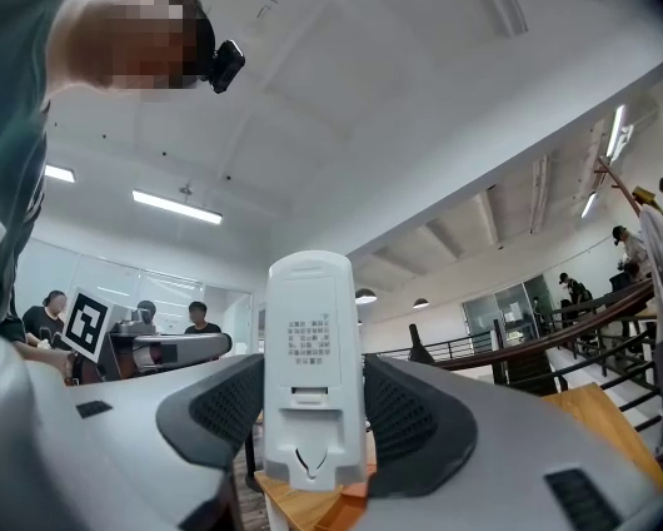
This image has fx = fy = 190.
Estimate the distance that separates the white remote control near (310, 372) and the point at (289, 221). Measure in m. Just the number.
Answer: 3.43
Estimate the distance that separates the point at (247, 316) and the point at (394, 197). Measure in m. Just the number.
Answer: 3.15
Estimate the distance that separates the point at (419, 345) and the point at (470, 327). Measure in m. Just the number.
Answer: 6.50
Estimate the distance that separates the point at (245, 112) and the point at (408, 264). Measure in m. Just the number.
Answer: 5.91
I want to know how far the white remote control near (310, 372) is from the camera. Measure in m. Just the number.
Answer: 0.09
the depth at the point at (289, 221)? Measure in m. Just the number.
Answer: 3.32
